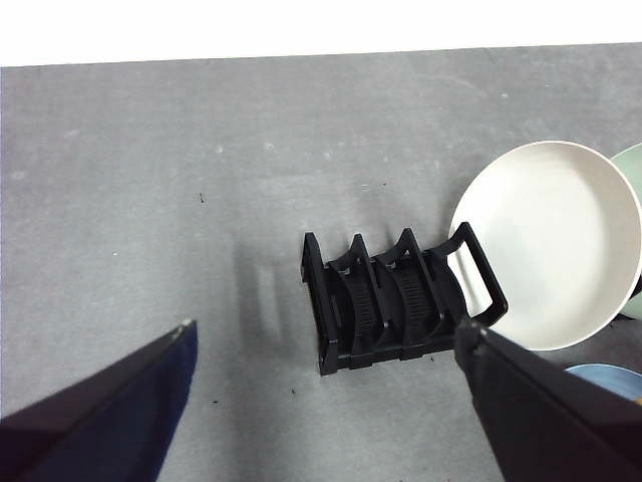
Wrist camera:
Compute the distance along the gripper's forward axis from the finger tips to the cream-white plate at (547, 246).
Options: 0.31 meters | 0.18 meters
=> 0.31 meters
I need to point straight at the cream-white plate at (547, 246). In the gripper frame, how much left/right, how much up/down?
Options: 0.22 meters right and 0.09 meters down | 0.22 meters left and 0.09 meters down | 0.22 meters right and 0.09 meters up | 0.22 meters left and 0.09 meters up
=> 0.22 meters right and 0.09 meters down
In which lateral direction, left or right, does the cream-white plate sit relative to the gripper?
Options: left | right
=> right
